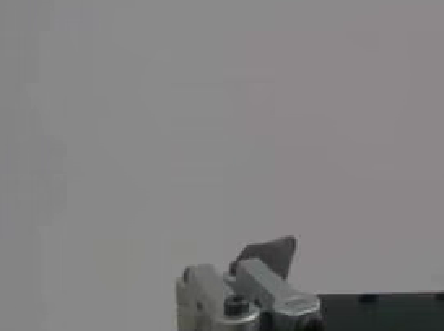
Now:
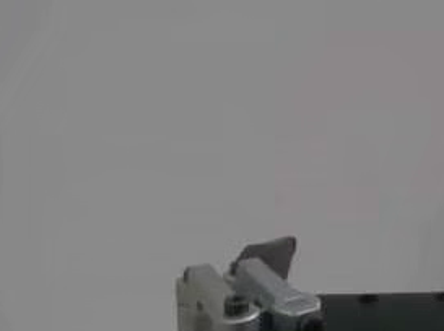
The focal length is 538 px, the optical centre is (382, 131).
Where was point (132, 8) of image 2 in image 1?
[239, 186]
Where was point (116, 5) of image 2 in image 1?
[225, 183]
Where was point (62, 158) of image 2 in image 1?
[164, 325]
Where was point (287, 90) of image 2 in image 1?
[373, 266]
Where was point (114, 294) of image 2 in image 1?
out of view
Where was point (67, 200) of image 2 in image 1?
out of view
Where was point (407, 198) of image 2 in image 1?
out of view
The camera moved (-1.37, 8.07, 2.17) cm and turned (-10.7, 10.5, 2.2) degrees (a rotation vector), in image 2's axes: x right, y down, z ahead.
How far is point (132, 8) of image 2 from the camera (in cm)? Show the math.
In image 1: (239, 186)
Lens distortion: small
Corrected for the turn = (239, 186) rotated by (10.7, -10.5, -2.2) degrees = (127, 93)
Parallax in y = 93 − 8 = 85 px
Pixels from centre = 93 − 131 = -38 px
Depth = (focal length × move down − pixels from centre × move ahead) / parallax = (538 × 8.07 − (-38) × 2.17) / 85 = (4341.66 − (-82.46)) / 85 = 4424.12 / 85 = 52.0 cm
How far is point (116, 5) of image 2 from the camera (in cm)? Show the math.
In image 1: (225, 183)
Lens distortion: small
Corrected for the turn = (225, 183) rotated by (10.7, -10.5, -2.2) degrees = (111, 91)
Parallax in y = 91 − 5 = 86 px
Pixels from centre = 91 − 131 = -40 px
Depth = (focal length × move down − pixels from centre × move ahead) / parallax = (538 × 8.07 − (-40) × 2.17) / 86 = (4341.66 − (-86.8)) / 86 = 4428.46 / 86 = 51.5 cm
